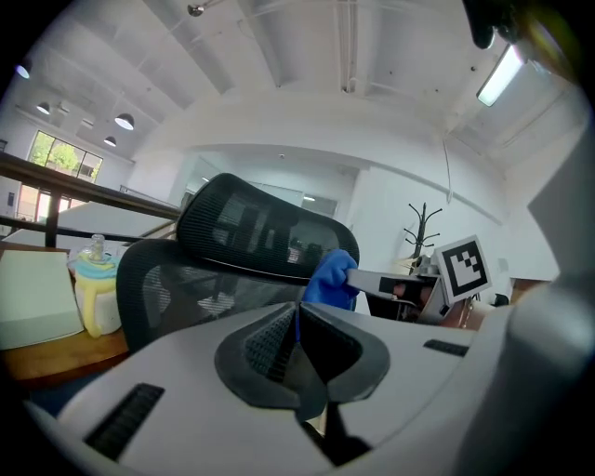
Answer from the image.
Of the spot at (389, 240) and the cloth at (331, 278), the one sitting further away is the spot at (389, 240).
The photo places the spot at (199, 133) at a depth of 207 cm.
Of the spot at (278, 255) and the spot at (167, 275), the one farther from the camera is the spot at (278, 255).
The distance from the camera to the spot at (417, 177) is 124 cm.
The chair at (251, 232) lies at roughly 24 cm from the camera.
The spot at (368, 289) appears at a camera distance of 17 cm.
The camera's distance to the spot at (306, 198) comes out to 366 cm.
